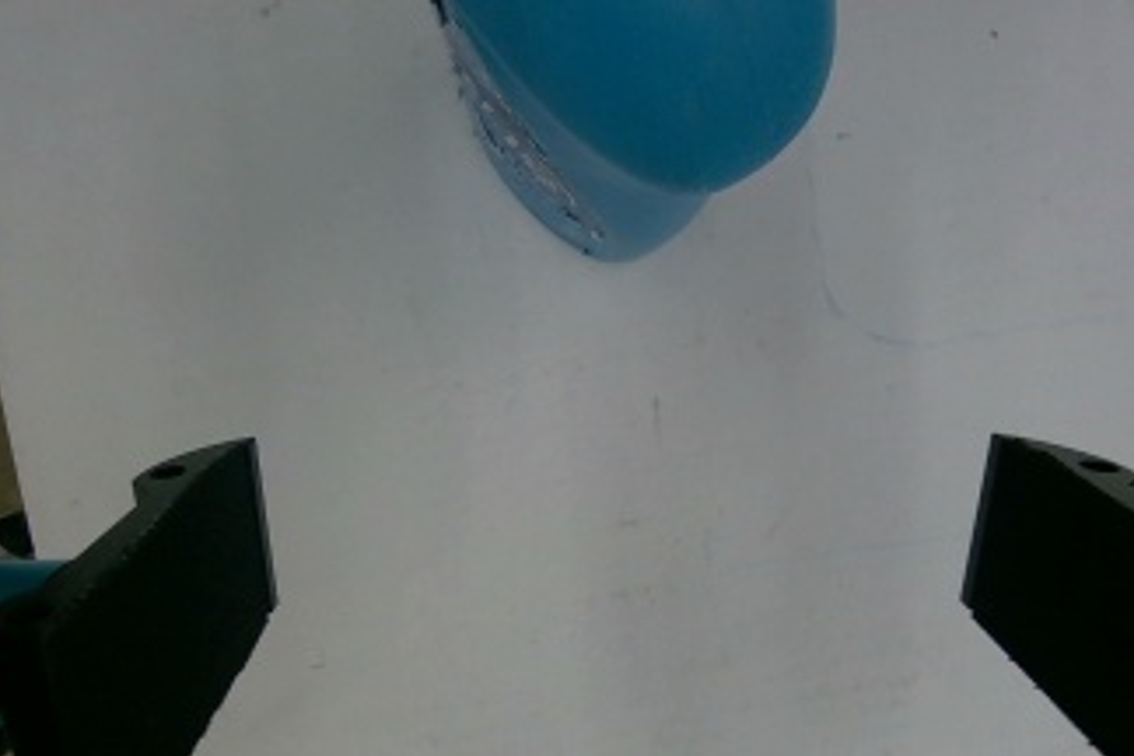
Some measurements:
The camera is 27.3 cm above the tabletop.
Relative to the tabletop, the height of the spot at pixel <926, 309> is 0.0 cm.
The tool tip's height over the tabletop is 16.2 cm.
